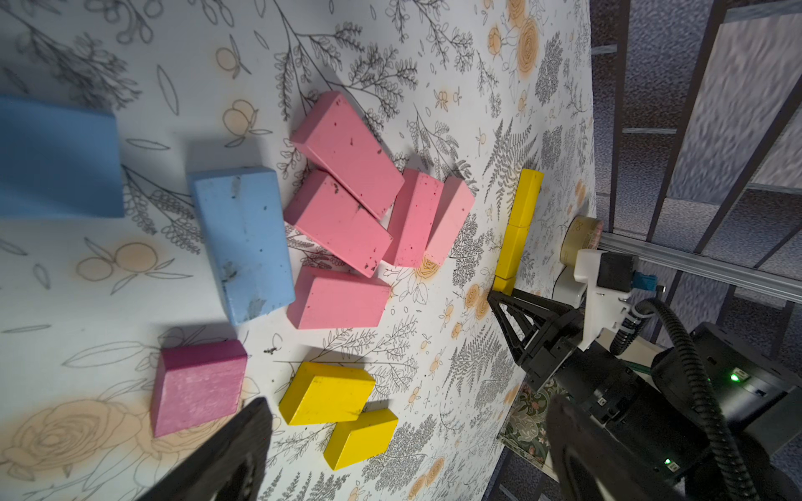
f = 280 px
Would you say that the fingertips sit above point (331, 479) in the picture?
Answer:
yes
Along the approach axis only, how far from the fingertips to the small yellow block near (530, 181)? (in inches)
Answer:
10 inches
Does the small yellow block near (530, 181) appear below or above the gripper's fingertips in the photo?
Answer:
above
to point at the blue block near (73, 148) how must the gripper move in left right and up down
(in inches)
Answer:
4 inches to the left and 3 inches up
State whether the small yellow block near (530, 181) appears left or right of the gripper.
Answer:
right
